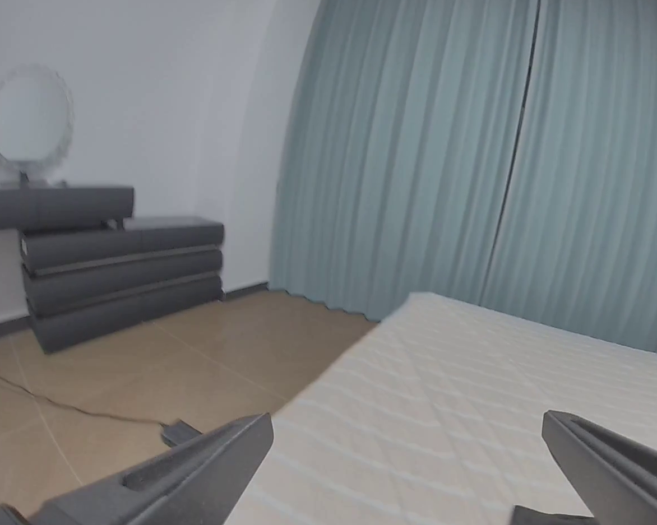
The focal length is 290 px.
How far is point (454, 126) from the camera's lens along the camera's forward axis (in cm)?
158.2

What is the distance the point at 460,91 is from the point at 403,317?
1.449 m

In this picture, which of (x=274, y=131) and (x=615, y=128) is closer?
(x=615, y=128)

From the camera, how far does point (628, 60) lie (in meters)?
0.949

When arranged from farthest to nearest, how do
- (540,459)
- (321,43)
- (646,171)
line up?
1. (321,43)
2. (646,171)
3. (540,459)

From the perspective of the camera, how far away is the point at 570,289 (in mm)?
1339

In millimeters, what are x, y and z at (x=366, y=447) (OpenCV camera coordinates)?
(55, 335, 467)

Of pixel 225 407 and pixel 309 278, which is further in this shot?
pixel 309 278

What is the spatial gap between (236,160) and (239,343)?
1.163 metres

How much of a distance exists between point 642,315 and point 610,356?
73.4 centimetres

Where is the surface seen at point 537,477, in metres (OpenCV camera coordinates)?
(0.365, 0.406, 0.362)

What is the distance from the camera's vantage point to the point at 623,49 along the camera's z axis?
0.949 meters

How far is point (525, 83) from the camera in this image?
1.328 m

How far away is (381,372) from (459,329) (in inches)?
20.25

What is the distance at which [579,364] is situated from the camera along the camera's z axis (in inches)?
31.01

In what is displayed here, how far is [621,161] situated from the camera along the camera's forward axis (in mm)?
1090

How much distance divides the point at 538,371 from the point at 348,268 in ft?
4.802

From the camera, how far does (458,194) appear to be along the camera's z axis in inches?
63.96

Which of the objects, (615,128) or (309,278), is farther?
(309,278)

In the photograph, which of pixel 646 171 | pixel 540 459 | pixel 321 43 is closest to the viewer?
pixel 540 459

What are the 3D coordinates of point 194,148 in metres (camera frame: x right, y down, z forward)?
(-0.949, -0.779, 1.946)

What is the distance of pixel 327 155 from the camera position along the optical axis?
205.5 centimetres

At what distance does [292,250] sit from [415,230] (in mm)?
976
